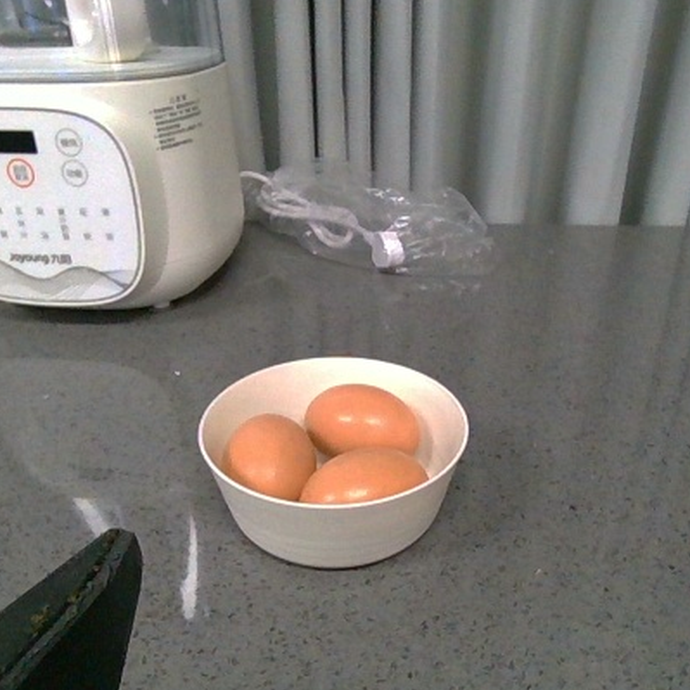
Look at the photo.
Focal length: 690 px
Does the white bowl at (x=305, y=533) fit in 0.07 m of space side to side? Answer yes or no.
no
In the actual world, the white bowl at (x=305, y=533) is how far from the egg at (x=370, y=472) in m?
0.036 m
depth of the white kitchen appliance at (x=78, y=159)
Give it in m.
0.435 m
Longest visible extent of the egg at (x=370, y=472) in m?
0.049 m
